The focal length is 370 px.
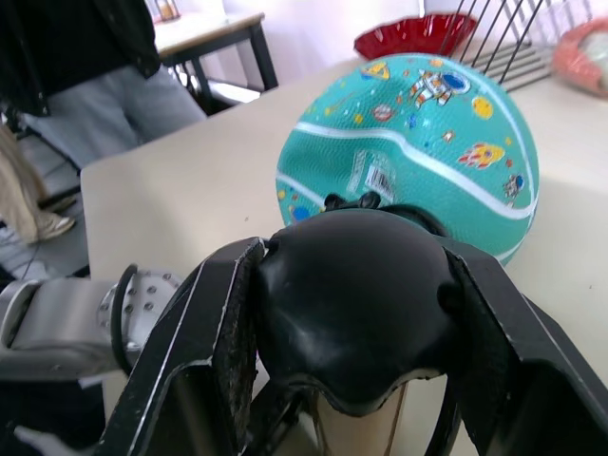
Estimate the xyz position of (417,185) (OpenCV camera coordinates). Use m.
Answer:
(0.055, -0.018, 0.182)

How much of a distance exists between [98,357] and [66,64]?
89.2 cm

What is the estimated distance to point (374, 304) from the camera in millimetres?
65

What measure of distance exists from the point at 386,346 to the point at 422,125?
0.146 metres

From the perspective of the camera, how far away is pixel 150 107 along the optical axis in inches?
38.87

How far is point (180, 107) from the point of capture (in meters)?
1.027

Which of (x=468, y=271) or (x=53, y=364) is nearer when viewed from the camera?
(x=468, y=271)

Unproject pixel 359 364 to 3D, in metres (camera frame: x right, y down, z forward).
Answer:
(0.009, 0.023, 0.060)

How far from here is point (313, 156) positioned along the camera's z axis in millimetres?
233

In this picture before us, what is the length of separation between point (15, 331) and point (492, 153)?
283 millimetres

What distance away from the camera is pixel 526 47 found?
0.590 meters

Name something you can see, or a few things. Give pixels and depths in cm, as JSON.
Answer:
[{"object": "black top handle", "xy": [351, 294], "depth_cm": 6.6}, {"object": "person", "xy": [85, 77], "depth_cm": 88.0}]

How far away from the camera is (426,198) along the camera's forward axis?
180mm

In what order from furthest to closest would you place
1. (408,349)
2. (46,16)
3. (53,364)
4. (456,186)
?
1. (46,16)
2. (53,364)
3. (456,186)
4. (408,349)

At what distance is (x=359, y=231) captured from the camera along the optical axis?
75 millimetres

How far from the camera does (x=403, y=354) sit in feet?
0.202

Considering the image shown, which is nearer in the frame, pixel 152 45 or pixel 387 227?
pixel 387 227
